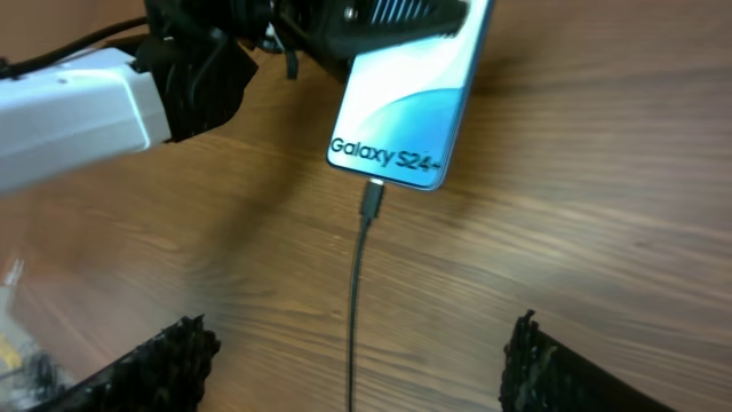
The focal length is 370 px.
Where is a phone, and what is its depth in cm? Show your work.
Position in the image: (407, 87)
Edge pixels: (353, 66), (466, 98)
Apparent size = √((466 − 353)² + (98 − 66)²) = 117 px
True size ≈ 7.1 cm
Depth = focal length × true size ÷ apparent size = 370 × 7.1 ÷ 117 = 22.5 cm
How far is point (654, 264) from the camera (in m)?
0.266
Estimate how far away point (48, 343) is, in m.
0.648
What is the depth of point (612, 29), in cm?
30.2
